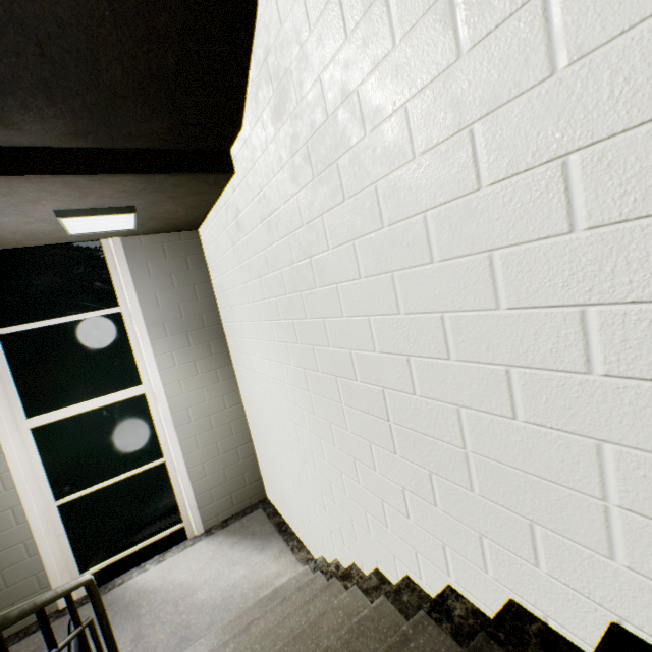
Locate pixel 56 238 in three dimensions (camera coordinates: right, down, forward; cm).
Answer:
(-243, -78, 294)

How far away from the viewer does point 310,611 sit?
1.98m

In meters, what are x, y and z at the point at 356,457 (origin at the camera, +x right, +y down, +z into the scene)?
(0.17, 0.75, 1.87)

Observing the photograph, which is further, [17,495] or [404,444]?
[17,495]

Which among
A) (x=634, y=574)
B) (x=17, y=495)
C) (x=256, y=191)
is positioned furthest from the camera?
(x=17, y=495)

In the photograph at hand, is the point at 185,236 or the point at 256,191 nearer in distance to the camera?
the point at 256,191

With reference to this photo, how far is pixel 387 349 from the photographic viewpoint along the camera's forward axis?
4.55ft

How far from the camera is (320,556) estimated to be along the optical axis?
9.21ft

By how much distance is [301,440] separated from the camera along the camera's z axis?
2.57 m

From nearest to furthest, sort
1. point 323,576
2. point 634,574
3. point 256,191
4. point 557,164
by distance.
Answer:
point 557,164 → point 634,574 → point 256,191 → point 323,576

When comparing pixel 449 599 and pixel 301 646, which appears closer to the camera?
pixel 449 599

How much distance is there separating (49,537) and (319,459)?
2850 millimetres

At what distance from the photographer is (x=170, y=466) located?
3.71 m

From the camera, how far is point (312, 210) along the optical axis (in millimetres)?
1617

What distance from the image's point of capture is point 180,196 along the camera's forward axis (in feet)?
8.39

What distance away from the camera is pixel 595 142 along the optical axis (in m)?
0.66

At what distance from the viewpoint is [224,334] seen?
152 inches

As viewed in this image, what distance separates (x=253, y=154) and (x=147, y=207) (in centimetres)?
117

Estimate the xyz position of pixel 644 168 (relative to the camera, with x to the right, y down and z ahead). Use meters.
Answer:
(0.60, -0.30, 0.61)

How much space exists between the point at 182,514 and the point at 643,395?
4.37m

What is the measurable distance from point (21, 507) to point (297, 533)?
8.34ft

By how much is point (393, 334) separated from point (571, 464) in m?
0.68

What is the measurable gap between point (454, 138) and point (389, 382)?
3.07 feet
